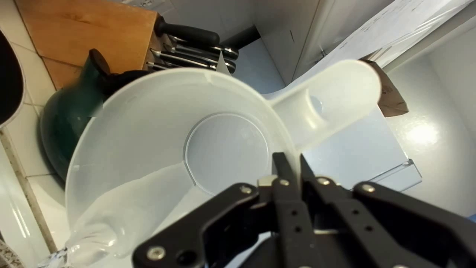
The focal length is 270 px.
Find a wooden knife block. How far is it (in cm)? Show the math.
Pixel: (73, 26)
Opposite edges: (34, 44), (160, 44)
Span in pixels = 160 − 34 = 126 px
Real span ≈ 22.3 cm
Depth = focal length × real span / span in pixels = 270 × 22.3 / 126 = 47.8 cm
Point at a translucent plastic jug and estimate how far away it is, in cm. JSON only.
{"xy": [187, 116], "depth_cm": 19.5}
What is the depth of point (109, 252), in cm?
17.8
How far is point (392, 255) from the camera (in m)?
0.07
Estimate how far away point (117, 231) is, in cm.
18.6
